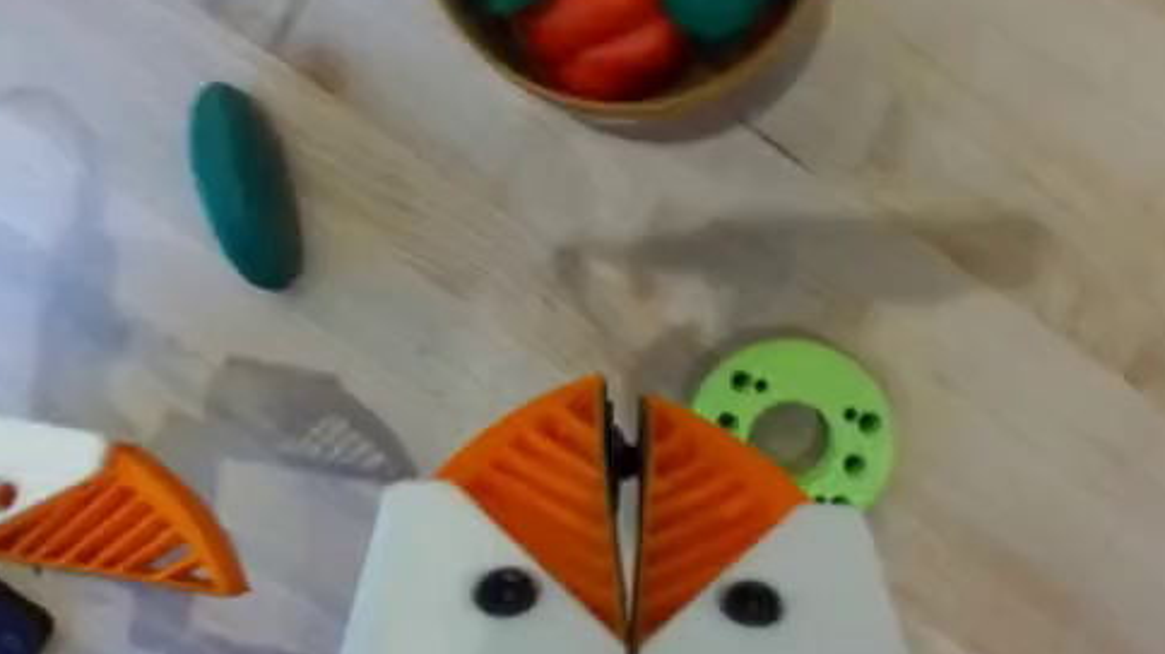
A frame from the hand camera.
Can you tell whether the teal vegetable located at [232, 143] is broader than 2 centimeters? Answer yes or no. yes
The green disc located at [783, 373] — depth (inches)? around 14.9 inches
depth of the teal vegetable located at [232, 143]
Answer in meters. around 0.369 meters
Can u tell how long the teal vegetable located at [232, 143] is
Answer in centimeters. around 8.9 centimeters
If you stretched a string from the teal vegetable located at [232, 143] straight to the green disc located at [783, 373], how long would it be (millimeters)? around 252 millimeters
